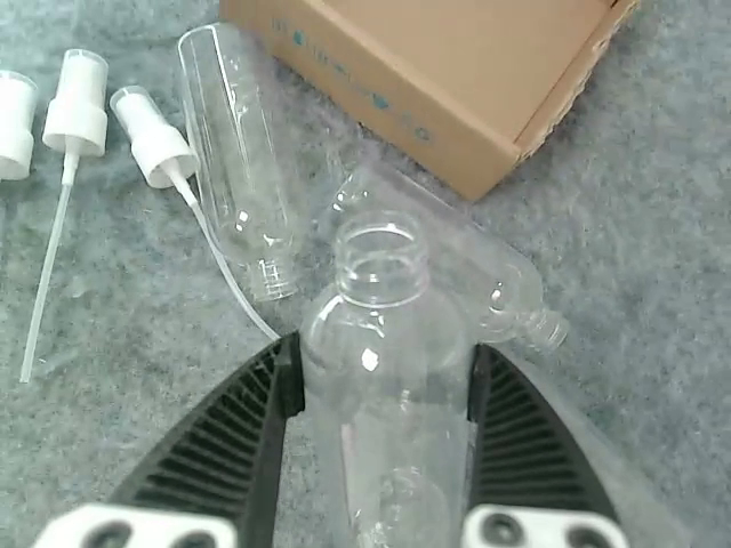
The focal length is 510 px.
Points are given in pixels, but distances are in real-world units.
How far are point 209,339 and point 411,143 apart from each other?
12.5 cm

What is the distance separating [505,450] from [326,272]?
150 millimetres

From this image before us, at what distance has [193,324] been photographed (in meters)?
0.22

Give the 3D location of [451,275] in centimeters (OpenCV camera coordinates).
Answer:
(3.6, 0.0, 24.2)

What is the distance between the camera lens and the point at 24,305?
213 mm

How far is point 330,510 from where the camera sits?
212mm

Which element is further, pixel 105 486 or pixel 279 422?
pixel 105 486

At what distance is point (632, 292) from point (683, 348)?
0.118 feet

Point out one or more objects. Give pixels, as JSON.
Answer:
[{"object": "clear bottle", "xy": [382, 309]}]

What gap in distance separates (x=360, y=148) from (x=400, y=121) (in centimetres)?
3.0

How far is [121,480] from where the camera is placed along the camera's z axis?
0.670 ft

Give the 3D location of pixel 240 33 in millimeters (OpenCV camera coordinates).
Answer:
(-61, -108, 232)

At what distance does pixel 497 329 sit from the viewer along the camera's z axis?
0.788 feet

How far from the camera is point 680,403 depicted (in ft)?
0.80

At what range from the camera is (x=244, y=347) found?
0.725ft

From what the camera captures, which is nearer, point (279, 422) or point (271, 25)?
point (279, 422)

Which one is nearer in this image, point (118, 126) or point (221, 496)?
point (221, 496)

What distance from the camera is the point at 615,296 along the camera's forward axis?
0.25 metres
